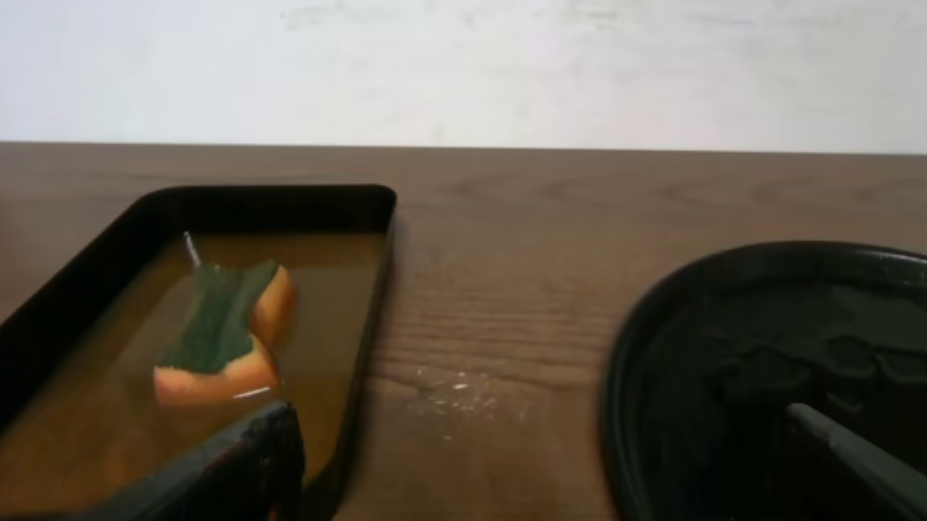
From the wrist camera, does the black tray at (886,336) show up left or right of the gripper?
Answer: right
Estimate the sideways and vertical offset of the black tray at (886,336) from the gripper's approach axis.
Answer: right: 227 millimetres, down: 148 millimetres
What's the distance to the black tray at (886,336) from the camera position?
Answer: ~365 millimetres
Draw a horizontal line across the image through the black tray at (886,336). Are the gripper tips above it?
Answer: no
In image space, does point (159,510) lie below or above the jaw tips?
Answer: below
